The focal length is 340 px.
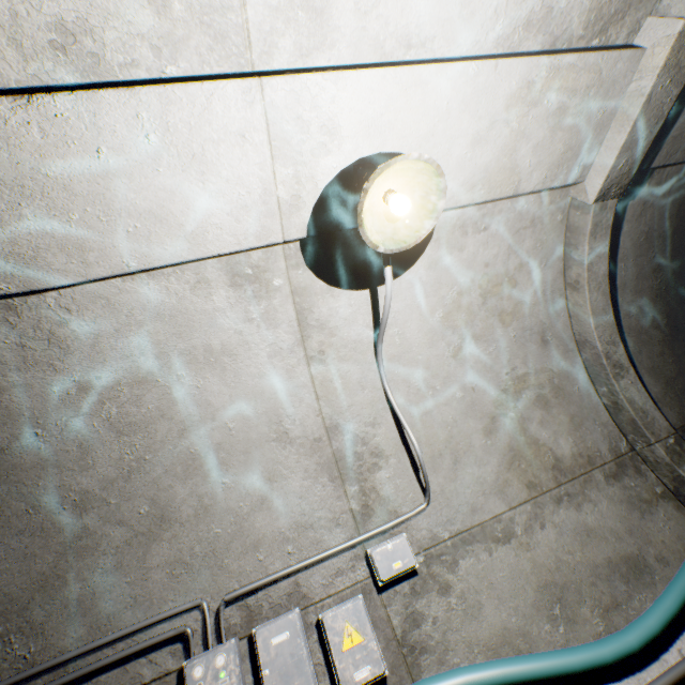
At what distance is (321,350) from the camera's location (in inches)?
102

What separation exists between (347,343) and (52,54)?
2.09 metres

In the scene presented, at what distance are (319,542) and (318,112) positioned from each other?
266 centimetres

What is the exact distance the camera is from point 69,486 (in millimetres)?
2182

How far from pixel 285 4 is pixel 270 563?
122 inches

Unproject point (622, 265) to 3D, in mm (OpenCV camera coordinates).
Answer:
(2763, -755, 3381)

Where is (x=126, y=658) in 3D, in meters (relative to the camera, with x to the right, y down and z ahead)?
(-1.28, 1.88, 2.04)

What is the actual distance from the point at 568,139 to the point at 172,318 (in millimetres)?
2972

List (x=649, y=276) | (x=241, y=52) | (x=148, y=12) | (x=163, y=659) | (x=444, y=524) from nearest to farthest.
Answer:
(x=148, y=12)
(x=241, y=52)
(x=163, y=659)
(x=444, y=524)
(x=649, y=276)

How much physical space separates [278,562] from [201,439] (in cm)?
100

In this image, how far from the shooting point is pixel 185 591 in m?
2.21

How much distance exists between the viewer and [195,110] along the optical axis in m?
1.54

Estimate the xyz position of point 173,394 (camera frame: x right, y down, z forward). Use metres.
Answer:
(-1.15, 0.35, 2.33)

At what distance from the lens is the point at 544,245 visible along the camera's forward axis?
119 inches

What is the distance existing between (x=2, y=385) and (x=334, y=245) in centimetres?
217

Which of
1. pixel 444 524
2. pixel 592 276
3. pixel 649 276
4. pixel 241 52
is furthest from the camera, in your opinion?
pixel 649 276

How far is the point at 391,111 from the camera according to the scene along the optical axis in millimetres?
1850

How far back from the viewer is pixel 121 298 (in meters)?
2.05

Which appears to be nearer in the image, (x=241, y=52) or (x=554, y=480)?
(x=241, y=52)

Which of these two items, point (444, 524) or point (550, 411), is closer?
point (444, 524)

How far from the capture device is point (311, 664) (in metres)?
2.02

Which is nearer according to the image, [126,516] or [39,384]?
[39,384]

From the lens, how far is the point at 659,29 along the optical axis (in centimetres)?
208
